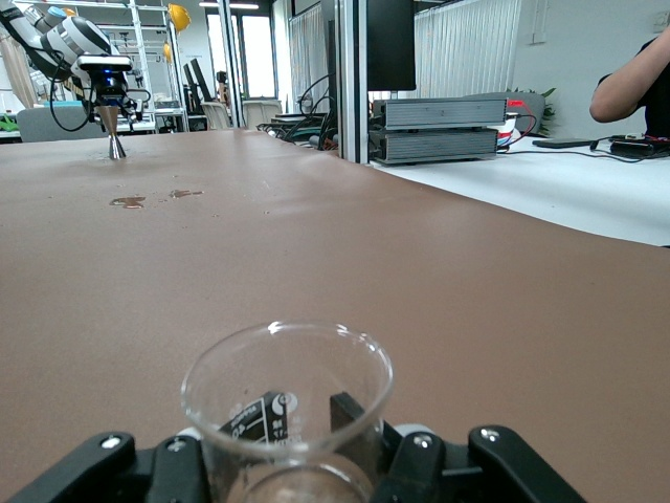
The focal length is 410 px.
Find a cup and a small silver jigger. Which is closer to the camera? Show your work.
Cup: pixel (259, 393), depth ≈ 13.4 cm
Small silver jigger: pixel (108, 112), depth ≈ 88.4 cm
Depths: 13.4 < 88.4
Answer: cup
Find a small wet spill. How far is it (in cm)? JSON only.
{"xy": [131, 203], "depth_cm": 52.0}
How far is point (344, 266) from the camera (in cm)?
30.9
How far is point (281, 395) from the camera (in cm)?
13.5
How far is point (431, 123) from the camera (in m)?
0.775
